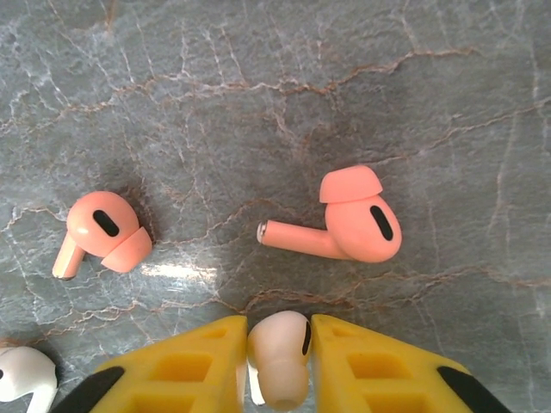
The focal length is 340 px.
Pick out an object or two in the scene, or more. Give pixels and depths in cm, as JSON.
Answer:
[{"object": "white earbud", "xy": [279, 357], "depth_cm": 8.2}]

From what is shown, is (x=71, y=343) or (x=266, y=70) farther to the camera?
(x=71, y=343)

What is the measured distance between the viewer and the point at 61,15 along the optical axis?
80 mm

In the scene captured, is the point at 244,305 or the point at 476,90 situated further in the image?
the point at 244,305

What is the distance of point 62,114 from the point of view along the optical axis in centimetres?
8.7

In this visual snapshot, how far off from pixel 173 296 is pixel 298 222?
1.72 inches

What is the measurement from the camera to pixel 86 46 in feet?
0.267

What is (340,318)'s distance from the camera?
3.56 inches

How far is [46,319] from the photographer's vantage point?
0.108m

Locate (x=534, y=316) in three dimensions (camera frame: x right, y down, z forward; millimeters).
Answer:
(62, 28, 82)

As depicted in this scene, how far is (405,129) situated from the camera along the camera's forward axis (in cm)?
7.5

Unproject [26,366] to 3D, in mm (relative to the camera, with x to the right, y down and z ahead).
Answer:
(-78, 50, 103)

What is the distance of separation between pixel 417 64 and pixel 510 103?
2.1 centimetres

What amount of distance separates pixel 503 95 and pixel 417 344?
6.4 cm

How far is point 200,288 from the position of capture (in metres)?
0.095

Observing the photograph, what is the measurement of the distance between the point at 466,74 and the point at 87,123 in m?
0.091

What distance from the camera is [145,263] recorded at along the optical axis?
0.096 meters
